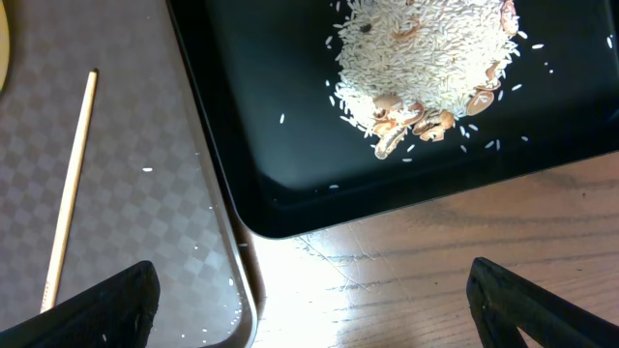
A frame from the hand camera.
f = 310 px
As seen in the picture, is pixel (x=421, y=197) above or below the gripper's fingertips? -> Above
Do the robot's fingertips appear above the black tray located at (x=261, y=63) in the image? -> No
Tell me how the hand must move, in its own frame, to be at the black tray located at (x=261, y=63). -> Left 32 mm / up 50 mm / forward 159 mm
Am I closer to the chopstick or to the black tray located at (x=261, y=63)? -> The black tray
